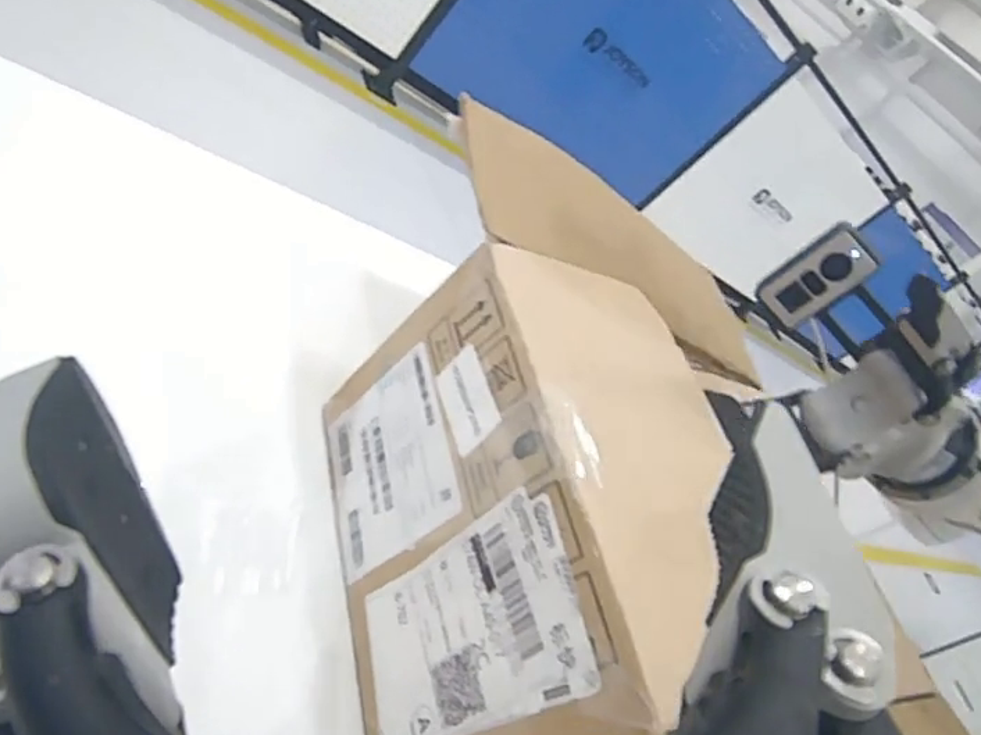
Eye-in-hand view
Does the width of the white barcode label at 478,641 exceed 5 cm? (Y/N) Y
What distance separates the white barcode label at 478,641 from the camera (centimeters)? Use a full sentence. From where the picture was taken, the white barcode label at 478,641 is about 27.3 cm away.
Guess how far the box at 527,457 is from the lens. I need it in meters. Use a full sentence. The range from the camera to the box at 527,457 is 0.281 m.
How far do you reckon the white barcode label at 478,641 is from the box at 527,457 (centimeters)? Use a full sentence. From the white barcode label at 478,641 to the box at 527,457 it is 7.8 cm.
